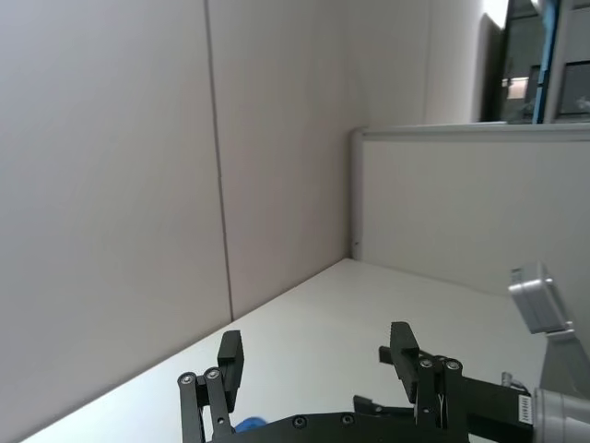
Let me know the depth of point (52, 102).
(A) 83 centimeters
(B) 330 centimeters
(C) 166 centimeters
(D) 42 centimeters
D
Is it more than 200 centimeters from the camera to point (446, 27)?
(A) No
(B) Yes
A
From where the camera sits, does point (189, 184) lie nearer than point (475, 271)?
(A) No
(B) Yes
B
